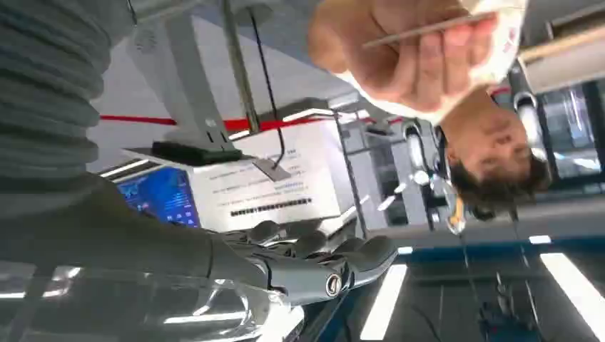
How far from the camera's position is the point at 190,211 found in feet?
18.701

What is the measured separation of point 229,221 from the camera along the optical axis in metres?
5.642

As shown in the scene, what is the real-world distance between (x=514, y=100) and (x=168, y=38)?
1.632 metres

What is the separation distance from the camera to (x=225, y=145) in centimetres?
124.3

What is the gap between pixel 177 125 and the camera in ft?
3.830

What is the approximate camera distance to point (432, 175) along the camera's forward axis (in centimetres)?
178.7

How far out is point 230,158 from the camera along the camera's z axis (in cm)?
124.3

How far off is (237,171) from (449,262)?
3.609 m

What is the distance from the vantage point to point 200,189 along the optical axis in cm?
570.6

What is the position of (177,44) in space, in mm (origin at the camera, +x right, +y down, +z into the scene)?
(-482, -494, 1175)

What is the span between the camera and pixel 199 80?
123.2 cm

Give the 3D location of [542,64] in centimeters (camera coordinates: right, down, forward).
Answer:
(169.2, -77.0, 215.7)
